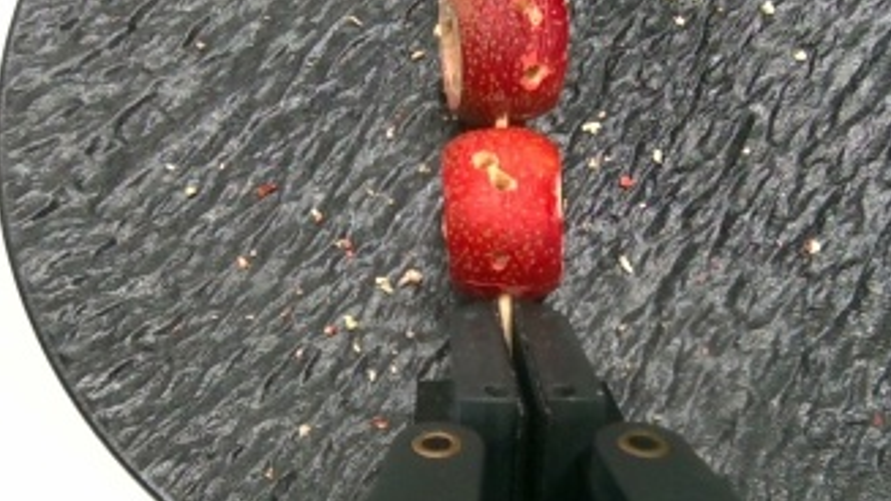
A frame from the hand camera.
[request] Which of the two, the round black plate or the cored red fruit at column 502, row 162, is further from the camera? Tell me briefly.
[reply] The round black plate sits farther back.
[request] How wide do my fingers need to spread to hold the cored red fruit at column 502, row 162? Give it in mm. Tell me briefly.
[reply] Roughly 17 mm.
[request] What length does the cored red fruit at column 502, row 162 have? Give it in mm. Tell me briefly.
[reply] around 25 mm
